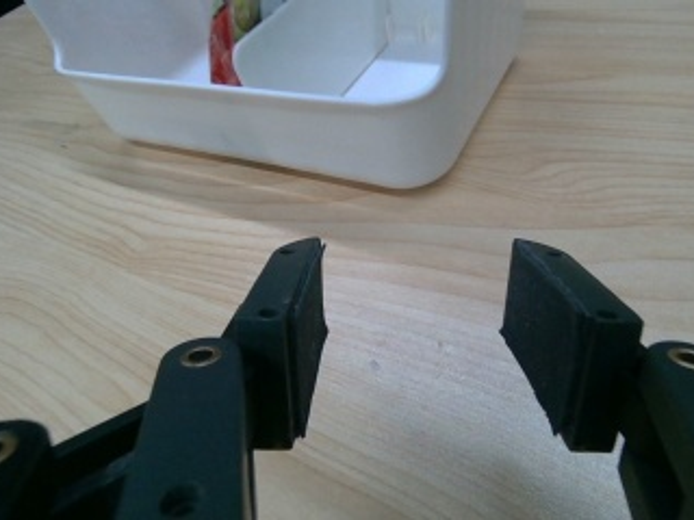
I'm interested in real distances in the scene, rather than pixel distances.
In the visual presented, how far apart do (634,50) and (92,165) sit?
0.306m

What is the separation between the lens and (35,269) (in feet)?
0.762

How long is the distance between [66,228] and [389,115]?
7.23 inches

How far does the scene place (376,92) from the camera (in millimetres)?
257

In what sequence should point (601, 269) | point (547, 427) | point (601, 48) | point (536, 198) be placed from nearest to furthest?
point (547, 427), point (601, 269), point (536, 198), point (601, 48)

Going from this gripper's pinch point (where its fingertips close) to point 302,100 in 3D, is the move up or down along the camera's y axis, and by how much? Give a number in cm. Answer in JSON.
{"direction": "up", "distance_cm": 6.5}

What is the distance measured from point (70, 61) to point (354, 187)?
0.176 m

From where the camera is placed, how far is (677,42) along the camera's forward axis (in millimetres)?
227

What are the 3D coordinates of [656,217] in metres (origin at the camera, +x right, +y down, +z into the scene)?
(0.112, -0.015, 0.164)

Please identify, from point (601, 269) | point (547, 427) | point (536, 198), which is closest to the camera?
point (547, 427)

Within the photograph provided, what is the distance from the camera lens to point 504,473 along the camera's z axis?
125 millimetres

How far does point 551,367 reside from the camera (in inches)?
3.23

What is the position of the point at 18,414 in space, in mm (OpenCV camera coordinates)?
(-120, 57, 179)

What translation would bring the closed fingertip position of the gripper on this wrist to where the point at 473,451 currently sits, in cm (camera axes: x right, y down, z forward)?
(2.0, 4.8, 1.9)

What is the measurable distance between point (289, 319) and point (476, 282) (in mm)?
105

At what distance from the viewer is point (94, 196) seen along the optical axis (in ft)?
0.863

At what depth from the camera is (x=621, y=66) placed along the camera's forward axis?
226 millimetres

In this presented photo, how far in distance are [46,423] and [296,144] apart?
0.140 meters

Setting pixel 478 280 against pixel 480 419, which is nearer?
pixel 480 419

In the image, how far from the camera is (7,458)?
0.055 meters

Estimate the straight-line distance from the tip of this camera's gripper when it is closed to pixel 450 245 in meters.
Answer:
0.073

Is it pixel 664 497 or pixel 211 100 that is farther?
pixel 211 100

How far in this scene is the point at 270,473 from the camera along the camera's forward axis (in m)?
0.141

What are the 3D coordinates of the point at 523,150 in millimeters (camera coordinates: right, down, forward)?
(78, -48, 203)

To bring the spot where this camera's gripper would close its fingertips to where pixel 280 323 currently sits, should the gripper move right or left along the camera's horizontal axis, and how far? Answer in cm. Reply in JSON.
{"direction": "left", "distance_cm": 2.6}

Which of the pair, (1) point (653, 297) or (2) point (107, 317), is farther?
(2) point (107, 317)

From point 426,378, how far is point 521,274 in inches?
2.53
